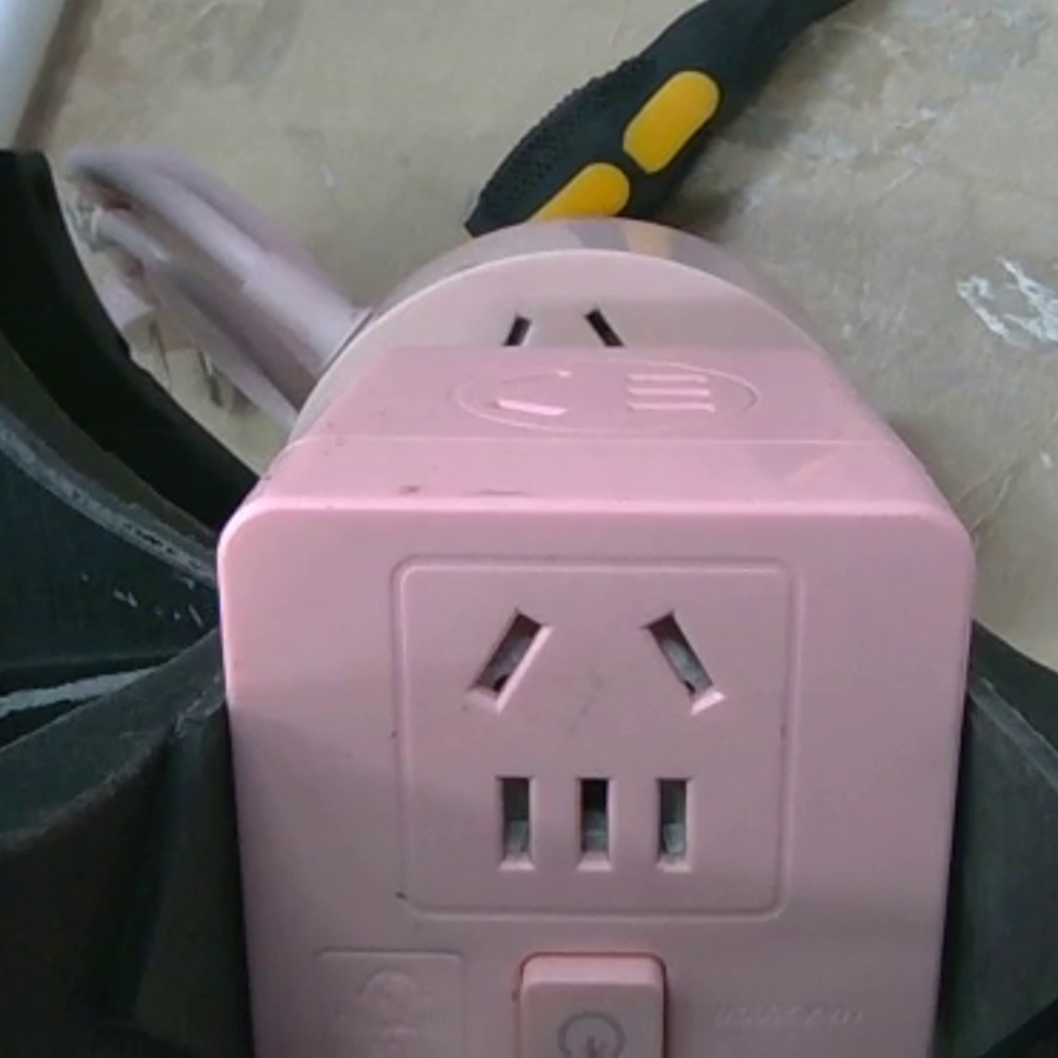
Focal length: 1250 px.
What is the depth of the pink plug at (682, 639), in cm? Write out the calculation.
Actual size ~ 5.7 cm
Edge pixels: (224, 639), (967, 639)
Size in pixels = 967 - 224 = 743 px
Depth = focal length * actual size / size in pixels = 1250 * 5.7 / 743 = 9.6 cm
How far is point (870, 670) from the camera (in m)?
0.10
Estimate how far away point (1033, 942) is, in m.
0.09
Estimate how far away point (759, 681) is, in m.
0.09
